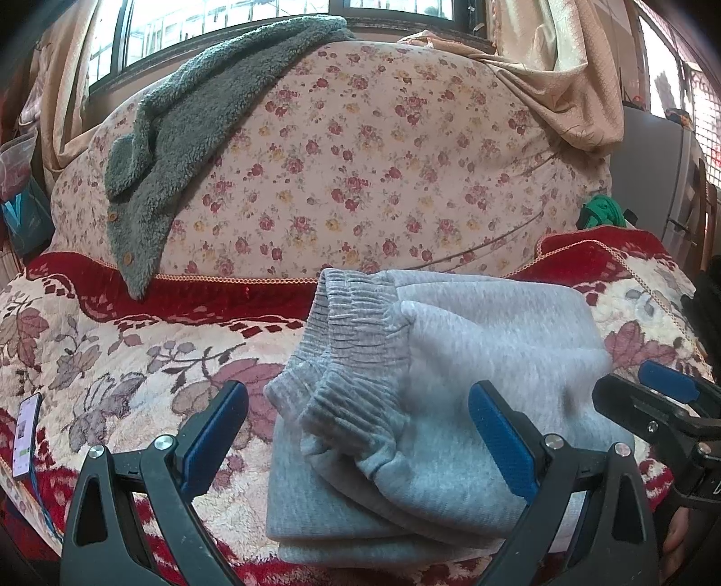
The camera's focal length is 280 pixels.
Input: How far is pixel (542, 446) from me, looking through this camera? Answer in a sentence.
Output: Along the camera's viewing axis, pixel (542, 446) is 61 mm out.
Input: Guess how far pixel (330, 162) is from the lens. Answer in a sentence.
Output: Seen from the camera, pixel (330, 162) lies at a depth of 454 mm.
Input: I'd like the distance from the camera to pixel (295, 396). Answer in a sentence.
Output: Pixel (295, 396) sits 140 mm from the camera.
Input: Estimate the distance between the camera and pixel (500, 341). Answer in a sentence.
Output: From the lens, pixel (500, 341) is about 144 mm away.
Input: Okay, how far behind pixel (341, 352) does pixel (430, 257) sit? Answer in a sentence.
Output: With pixel (341, 352) set to zero depth, pixel (430, 257) sits at 314 mm.
Input: 800 mm: is pixel (449, 108) farther than that from the camera?
Output: no
Input: In the actual world, pixel (295, 396) is how far from pixel (449, 108)? Answer in a sentence.
Output: The segment joining pixel (295, 396) and pixel (449, 108) has a length of 578 mm.
